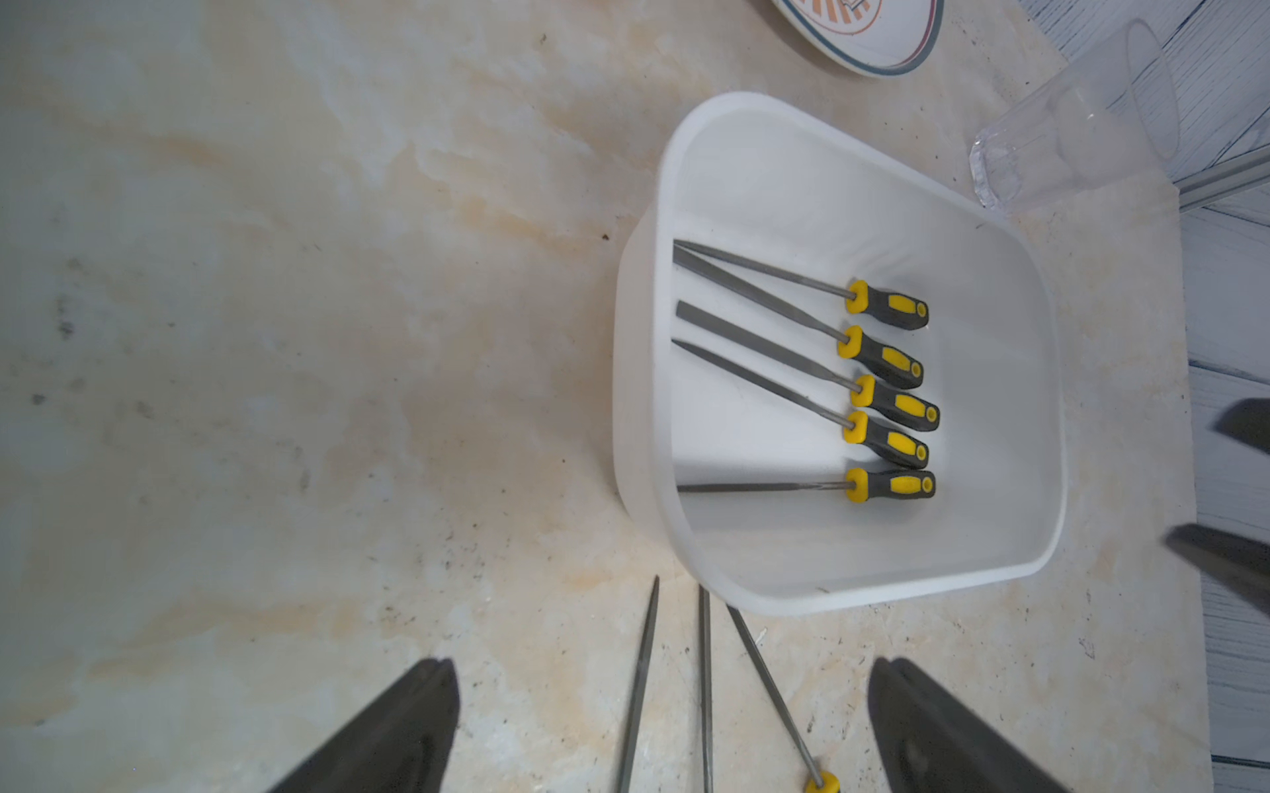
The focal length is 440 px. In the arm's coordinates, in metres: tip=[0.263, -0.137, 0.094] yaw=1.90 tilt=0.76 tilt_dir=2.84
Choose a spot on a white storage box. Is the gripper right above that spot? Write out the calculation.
White storage box: at (774, 188)
Going straight down, the gripper lands at: (536, 579)
Gap right in the picture: about 0.084 m
Gap up in the picture: about 0.148 m
Picture right, in the arm's axes = (cos(yaw), sin(yaw)) = (cos(1.90), sin(1.90)) = (-0.323, 0.946)
Picture up, in the arm's axes = (-sin(yaw), cos(yaw)) = (-0.946, -0.323)
Move = gap right * picture right + gap up * picture up = 0.084 * (-0.323, 0.946) + 0.148 * (-0.946, -0.323) = (-0.167, 0.032) m
Goal = tip + move = (0.263, -0.137) + (-0.167, 0.032) = (0.096, -0.105) m
Distance to move = sqrt((-0.167)^2 + 0.032^2) = 0.170 m
Lined up (within 0.02 m)? 0.170 >= 0.02, so no
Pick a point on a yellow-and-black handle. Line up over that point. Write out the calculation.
Yellow-and-black handle: at (897, 309)
Going straight down, the gripper lands at: (536, 579)
Gap right in the picture: about 0.191 m
Gap up in the picture: about 0.121 m
Picture right, in the arm's axes = (cos(yaw), sin(yaw)) = (cos(1.90), sin(1.90)) = (-0.323, 0.946)
Picture up, in the arm's axes = (-sin(yaw), cos(yaw)) = (-0.946, -0.323)
Move = gap right * picture right + gap up * picture up = 0.191 * (-0.323, 0.946) + 0.121 * (-0.946, -0.323) = (-0.176, 0.142) m
Goal = tip + move = (0.263, -0.137) + (-0.176, 0.142) = (0.087, 0.005) m
Distance to move = sqrt((-0.176)^2 + 0.142^2) = 0.226 m
Lined up before the move (within 0.02 m)? 0.226 >= 0.02, so no
